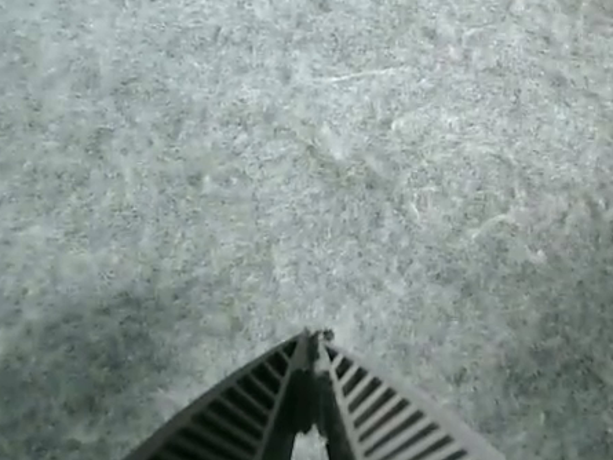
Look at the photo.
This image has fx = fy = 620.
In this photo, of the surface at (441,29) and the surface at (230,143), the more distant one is the surface at (441,29).
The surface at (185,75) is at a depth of 21 centimetres.
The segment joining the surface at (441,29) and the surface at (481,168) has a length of 6 centimetres.
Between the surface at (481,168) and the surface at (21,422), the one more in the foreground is the surface at (21,422).
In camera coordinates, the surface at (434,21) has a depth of 24 centimetres.
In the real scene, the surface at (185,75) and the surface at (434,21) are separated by 10 centimetres, point to point.
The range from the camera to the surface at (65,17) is 21 centimetres.
